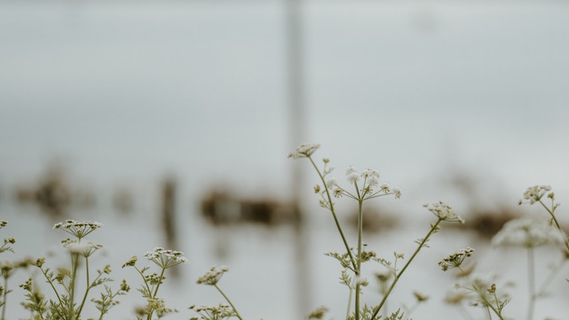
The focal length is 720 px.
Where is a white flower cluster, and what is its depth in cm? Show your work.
Pixel: (362, 185)
Edge pixels: (325, 182), (402, 189)
Size in the image = sqrt((402 - 325)**2 + (189 - 182)**2) = 77 px
Actual size ~ 7.0 cm
Depth = focal length * actual size / size in the image = 720 * 7.0 / 77 = 65.5 cm
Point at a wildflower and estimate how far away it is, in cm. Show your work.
Pixel: (527, 234)
Edge pixels: (494, 236), (560, 234)
Size in the image = sqrt((560 - 494)**2 + (236 - 234)**2) = 66 px
Actual size ~ 5.6 cm
Depth = focal length * actual size / size in the image = 720 * 5.6 / 66 = 61.1 cm
